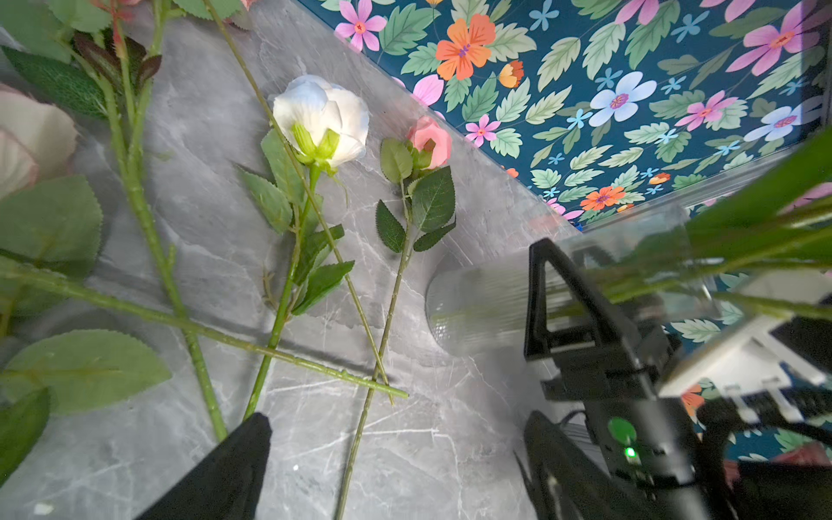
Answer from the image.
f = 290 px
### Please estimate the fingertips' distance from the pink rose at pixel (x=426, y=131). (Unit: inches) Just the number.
11.6

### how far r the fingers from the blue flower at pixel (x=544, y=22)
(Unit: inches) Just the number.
17.5

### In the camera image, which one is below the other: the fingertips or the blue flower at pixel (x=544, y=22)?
the fingertips

